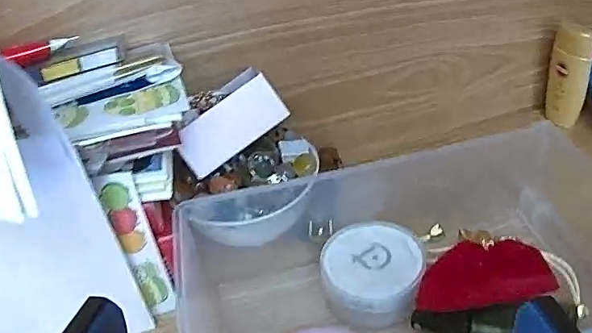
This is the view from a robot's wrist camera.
<question>Would swinging the camera right bring the red velvet pouch closer to the middle of the image?</question>
<answer>yes</answer>
<question>To keep the red velvet pouch in the shot while discarding one half, left or right, which half goes?</question>
<answer>left</answer>
